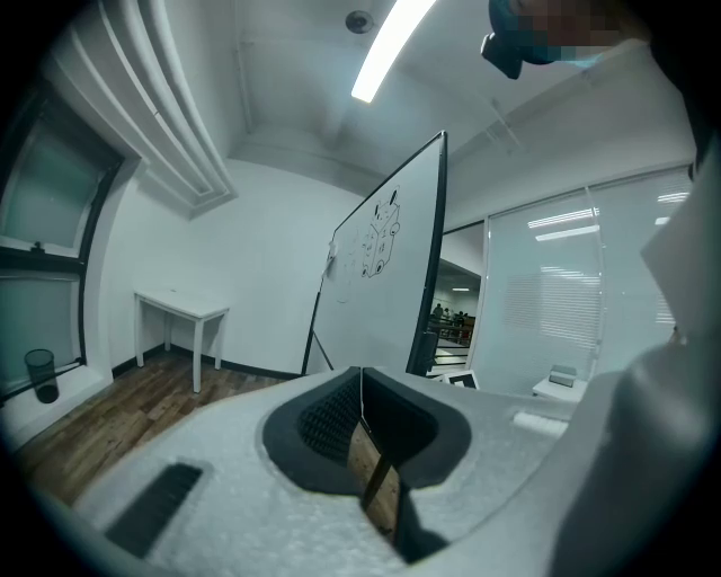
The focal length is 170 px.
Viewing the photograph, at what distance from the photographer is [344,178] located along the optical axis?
86.78 inches

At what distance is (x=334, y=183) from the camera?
2.145 m

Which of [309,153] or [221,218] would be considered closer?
[221,218]

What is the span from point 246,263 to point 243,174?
1.173 m

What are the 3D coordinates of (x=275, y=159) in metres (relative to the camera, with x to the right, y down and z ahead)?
(-1.167, -1.737, 1.878)

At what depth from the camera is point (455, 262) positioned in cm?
288.2

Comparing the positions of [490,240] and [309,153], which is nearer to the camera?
[490,240]

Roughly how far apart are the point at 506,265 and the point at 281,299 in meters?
2.456

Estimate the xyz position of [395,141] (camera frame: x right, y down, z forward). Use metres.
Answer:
(0.539, -2.191, 2.097)

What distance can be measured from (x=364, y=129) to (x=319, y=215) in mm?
1526

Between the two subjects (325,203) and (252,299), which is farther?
(325,203)

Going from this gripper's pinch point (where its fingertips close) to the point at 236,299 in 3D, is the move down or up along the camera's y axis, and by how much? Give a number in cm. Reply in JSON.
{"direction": "down", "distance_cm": 10.1}

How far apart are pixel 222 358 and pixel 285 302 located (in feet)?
3.490

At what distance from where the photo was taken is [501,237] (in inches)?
58.61

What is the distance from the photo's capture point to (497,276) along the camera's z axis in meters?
1.479

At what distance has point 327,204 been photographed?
6.640 ft

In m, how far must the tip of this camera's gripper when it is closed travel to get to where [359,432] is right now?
1.685

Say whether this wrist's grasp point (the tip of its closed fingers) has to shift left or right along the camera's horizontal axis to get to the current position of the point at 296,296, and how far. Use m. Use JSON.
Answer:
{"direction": "left", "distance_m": 0.745}

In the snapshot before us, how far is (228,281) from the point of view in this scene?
1650mm

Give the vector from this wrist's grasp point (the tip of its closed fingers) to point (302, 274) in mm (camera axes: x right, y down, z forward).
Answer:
(-683, -184, 1811)

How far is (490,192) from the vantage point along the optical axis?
5.656 feet

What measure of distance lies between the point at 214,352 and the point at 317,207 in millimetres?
2166

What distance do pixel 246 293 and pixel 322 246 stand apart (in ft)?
3.448

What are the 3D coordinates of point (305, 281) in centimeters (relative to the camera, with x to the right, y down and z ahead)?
(-63.7, -5.2, 193.2)

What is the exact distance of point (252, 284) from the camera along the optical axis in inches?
68.61
